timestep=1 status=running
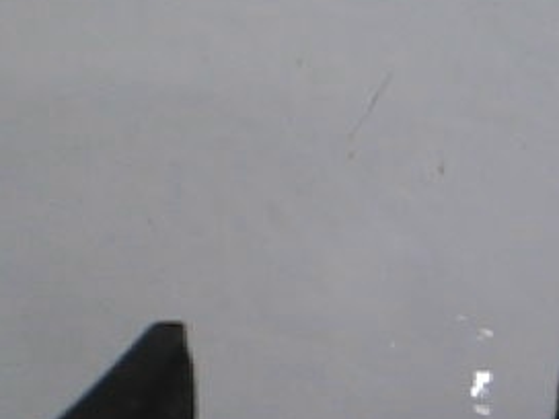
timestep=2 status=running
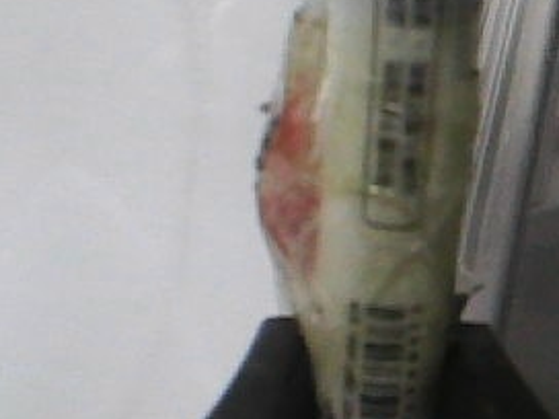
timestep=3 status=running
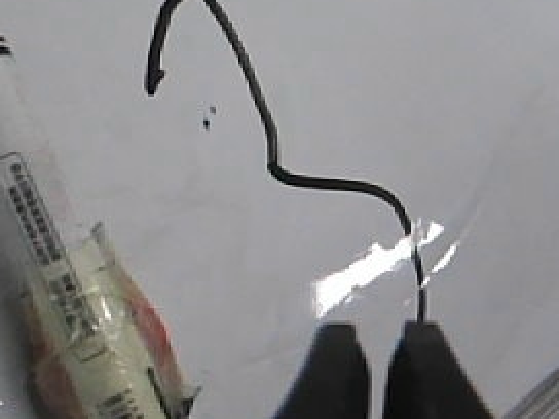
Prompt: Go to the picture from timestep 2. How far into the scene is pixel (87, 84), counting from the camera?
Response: Around 19.3 cm.

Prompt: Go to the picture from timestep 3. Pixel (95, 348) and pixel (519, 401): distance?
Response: Around 12.9 cm.

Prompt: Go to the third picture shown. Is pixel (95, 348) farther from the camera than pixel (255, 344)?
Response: Nope.

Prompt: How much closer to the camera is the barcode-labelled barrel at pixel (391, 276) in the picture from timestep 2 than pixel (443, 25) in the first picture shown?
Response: 11.8 cm.

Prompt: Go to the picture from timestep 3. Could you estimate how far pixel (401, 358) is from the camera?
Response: Around 10.4 cm.

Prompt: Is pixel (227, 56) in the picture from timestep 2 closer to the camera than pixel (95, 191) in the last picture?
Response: Yep.

